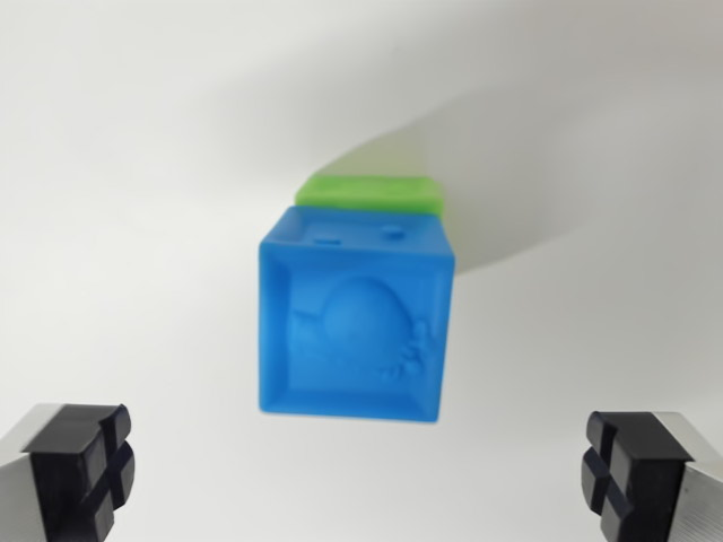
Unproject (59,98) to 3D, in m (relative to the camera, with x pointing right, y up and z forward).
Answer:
(-0.131, 0.074, 0.244)

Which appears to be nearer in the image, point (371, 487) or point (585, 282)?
point (585, 282)

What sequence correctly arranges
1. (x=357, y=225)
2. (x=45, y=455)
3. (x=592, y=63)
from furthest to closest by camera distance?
(x=592, y=63) > (x=357, y=225) > (x=45, y=455)

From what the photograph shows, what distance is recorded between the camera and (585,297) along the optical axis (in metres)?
0.269

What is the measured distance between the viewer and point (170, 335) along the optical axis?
0.903 feet

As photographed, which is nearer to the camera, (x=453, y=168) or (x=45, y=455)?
(x=45, y=455)

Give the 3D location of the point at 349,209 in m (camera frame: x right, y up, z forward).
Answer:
(-0.007, 0.023, 0.204)

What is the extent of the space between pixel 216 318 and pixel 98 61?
121mm

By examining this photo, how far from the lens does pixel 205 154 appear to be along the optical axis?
25.0cm

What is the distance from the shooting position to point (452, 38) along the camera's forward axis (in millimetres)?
236

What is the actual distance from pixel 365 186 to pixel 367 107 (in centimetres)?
3.8

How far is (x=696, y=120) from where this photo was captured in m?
0.245

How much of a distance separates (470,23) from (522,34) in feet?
0.072

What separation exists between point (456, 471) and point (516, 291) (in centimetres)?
10.1

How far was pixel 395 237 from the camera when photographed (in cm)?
17.1

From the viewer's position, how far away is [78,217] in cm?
25.9

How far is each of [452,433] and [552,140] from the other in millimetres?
149

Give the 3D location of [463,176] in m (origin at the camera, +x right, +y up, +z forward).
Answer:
(0.041, 0.042, 0.252)

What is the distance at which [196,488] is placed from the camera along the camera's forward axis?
0.984ft

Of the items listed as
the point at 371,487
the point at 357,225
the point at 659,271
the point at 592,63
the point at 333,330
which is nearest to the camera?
the point at 333,330

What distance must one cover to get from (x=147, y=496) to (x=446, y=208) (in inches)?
8.45

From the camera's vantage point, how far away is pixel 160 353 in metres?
0.278
